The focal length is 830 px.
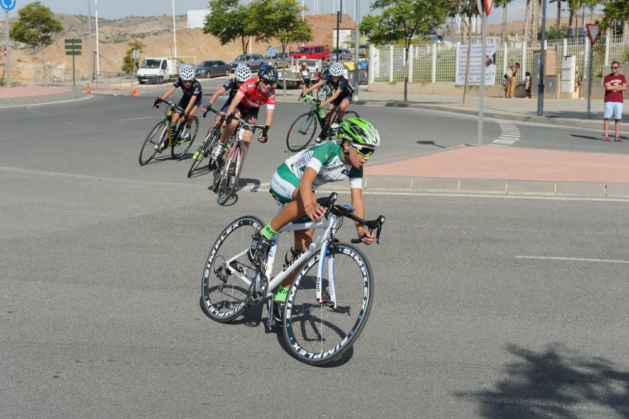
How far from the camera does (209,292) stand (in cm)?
630

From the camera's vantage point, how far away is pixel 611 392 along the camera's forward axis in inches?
192

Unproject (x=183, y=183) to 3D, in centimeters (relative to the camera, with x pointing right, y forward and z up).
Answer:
(-208, 1316, 42)

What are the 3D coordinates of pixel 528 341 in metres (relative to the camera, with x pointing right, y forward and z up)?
(1.50, 5.82, -0.93)

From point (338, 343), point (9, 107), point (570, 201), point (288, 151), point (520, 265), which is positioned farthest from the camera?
point (9, 107)

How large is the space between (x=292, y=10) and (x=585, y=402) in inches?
1935

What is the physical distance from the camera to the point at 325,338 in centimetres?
535

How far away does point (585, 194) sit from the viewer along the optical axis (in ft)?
40.1

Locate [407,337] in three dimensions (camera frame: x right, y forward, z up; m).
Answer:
(0.66, 5.88, -0.91)

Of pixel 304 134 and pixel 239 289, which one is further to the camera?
pixel 304 134

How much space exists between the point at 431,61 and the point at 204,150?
35792 mm

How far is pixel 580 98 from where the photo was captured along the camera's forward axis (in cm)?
4019

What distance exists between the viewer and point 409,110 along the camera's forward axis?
108ft

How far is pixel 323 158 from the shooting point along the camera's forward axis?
5289 mm

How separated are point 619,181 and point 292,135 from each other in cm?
731

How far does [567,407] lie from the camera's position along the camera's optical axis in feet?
15.2

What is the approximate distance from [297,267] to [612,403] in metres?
2.10

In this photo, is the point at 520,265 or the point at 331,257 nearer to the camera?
the point at 331,257

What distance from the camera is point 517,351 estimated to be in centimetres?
560

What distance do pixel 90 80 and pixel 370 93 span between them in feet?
84.0

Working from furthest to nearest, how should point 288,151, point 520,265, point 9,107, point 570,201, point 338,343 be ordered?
point 9,107, point 288,151, point 570,201, point 520,265, point 338,343

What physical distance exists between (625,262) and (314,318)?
13.6ft

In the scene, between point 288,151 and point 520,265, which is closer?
point 520,265
